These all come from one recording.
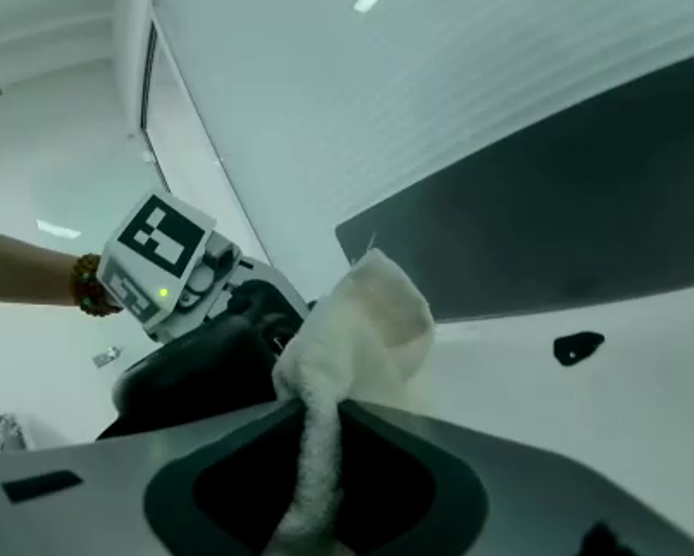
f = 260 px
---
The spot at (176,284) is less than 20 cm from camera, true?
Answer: Yep
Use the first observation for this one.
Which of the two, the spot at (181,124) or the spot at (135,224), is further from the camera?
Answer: Farther: the spot at (181,124)
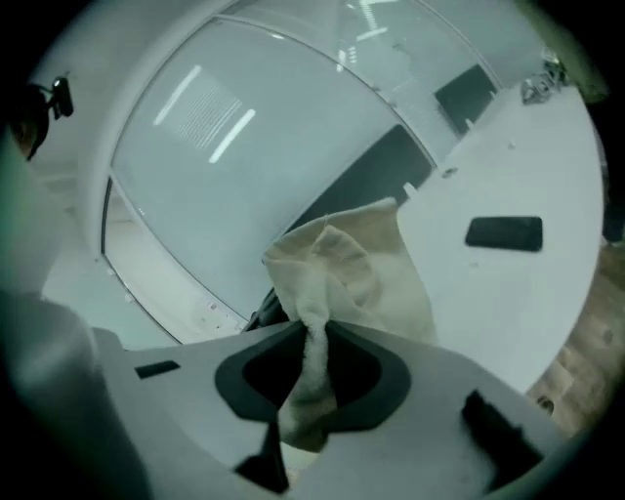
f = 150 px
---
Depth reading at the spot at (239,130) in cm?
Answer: It's roughly 47.0 cm from the lens.
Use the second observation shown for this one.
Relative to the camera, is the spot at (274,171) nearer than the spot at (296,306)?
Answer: Nope
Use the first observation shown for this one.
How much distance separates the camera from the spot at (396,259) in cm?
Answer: The camera is 47.4 cm from the spot at (396,259).
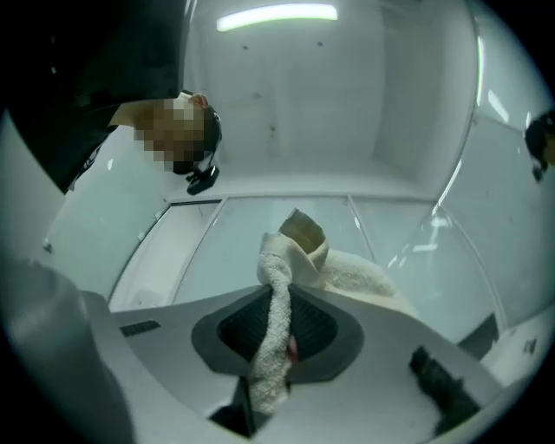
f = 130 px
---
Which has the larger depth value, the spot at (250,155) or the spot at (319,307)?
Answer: My answer is the spot at (250,155).
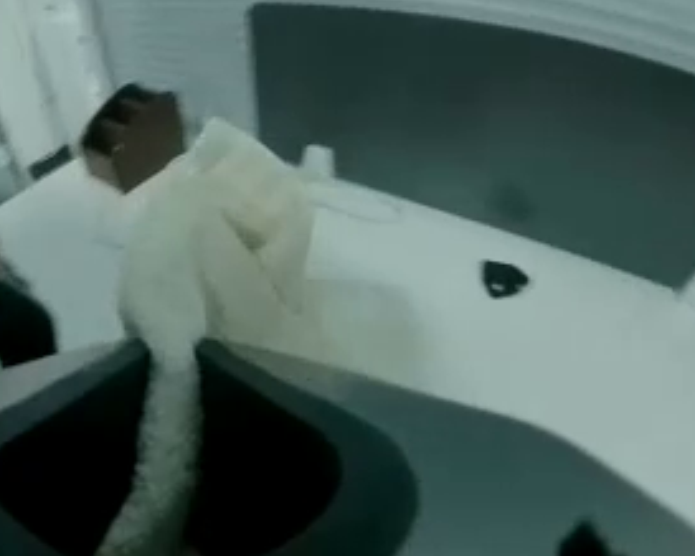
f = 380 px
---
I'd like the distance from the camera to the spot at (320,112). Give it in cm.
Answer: I'd estimate 49.9 cm.
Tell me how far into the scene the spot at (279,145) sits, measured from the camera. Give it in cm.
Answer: 56.0 cm from the camera.
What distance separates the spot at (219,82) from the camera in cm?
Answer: It's about 54.5 cm away.
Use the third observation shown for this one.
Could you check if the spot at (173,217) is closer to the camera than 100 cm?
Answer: Nope
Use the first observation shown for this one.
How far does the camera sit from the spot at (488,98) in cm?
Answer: Roughly 29.8 cm from the viewpoint.
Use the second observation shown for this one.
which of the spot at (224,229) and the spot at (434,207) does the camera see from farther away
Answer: That would be the spot at (224,229).
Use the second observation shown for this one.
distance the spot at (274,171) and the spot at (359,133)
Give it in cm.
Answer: Straight line: 37.4 cm.
